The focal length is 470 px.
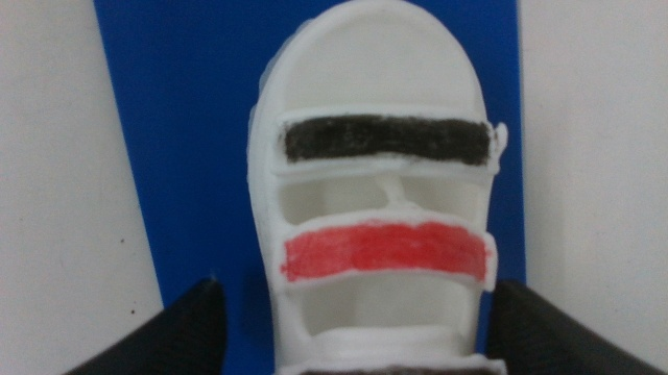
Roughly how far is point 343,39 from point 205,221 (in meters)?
0.059

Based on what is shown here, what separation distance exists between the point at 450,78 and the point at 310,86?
3.2 centimetres

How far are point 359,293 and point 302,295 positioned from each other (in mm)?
12

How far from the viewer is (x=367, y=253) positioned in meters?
0.091

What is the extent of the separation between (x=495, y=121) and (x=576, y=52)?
0.025 meters

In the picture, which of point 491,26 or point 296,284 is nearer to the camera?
point 296,284

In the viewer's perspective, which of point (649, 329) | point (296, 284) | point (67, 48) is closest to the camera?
point (296, 284)

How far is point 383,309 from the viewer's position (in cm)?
9.5

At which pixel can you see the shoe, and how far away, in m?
(381, 135), 0.095 m

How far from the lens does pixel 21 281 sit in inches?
5.00

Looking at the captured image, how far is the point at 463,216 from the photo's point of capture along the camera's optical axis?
10.3cm

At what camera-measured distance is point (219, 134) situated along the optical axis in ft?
0.399

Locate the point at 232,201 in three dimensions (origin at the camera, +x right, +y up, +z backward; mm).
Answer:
(-27, -4, -125)

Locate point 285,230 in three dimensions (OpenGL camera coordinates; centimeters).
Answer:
(-1.0, -0.9, -9.8)

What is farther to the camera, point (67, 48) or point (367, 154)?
point (67, 48)

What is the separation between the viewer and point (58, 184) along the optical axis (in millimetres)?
122

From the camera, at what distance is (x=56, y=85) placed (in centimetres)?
11.8

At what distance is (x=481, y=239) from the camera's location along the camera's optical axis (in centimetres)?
10.2

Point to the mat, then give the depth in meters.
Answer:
(179, 135), 0.121 meters
